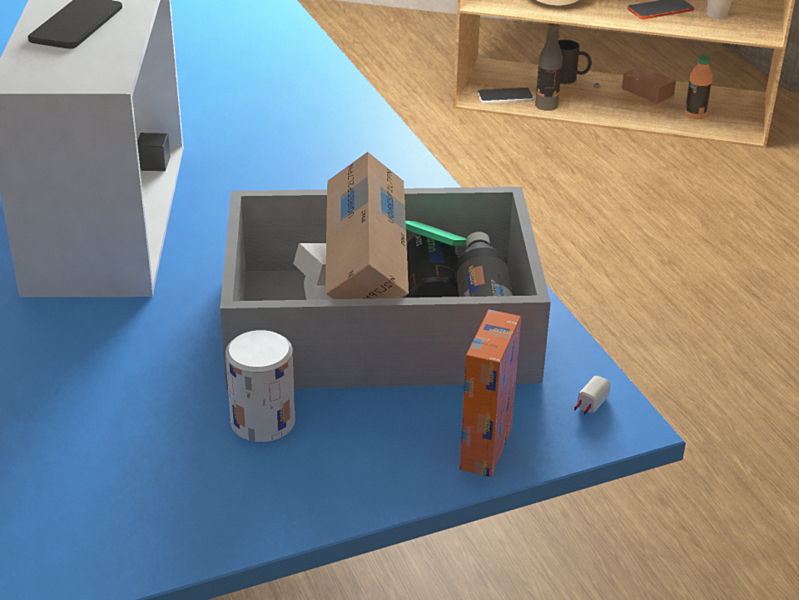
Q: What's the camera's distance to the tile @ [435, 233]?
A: 5.5 ft
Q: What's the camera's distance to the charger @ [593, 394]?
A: 5.1 ft
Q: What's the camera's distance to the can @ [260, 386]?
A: 4.8 ft
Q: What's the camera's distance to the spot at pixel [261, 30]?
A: 8.0 ft
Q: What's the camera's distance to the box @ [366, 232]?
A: 5.1 ft
